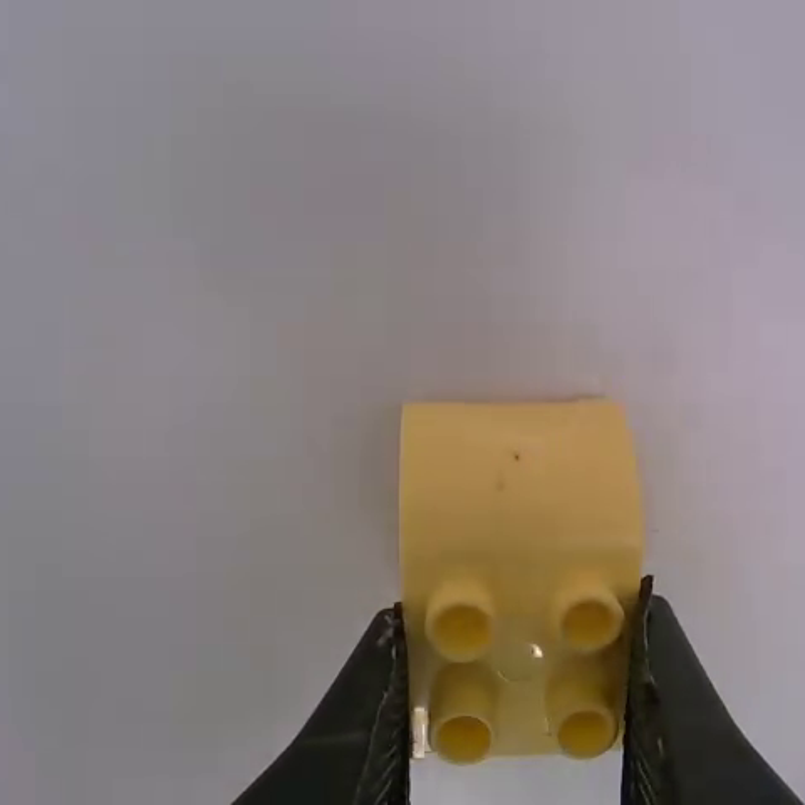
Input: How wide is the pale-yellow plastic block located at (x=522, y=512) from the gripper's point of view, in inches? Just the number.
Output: 1.2
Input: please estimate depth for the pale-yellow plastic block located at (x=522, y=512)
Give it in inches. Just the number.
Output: 3.2
